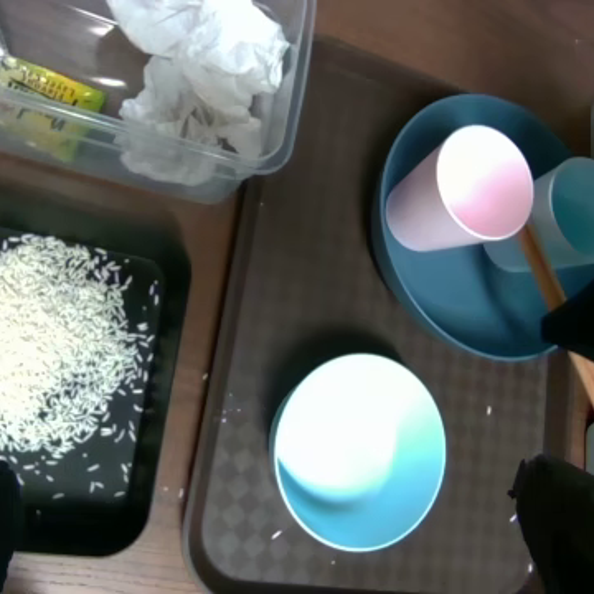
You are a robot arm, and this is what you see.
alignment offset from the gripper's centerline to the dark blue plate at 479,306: right by 17.2 cm and down by 12.3 cm
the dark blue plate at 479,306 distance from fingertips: 37.7 cm
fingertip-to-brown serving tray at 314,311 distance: 29.4 cm
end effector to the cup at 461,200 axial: 28.5 cm
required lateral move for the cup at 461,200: right
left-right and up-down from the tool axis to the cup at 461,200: right by 13.4 cm and down by 2.9 cm
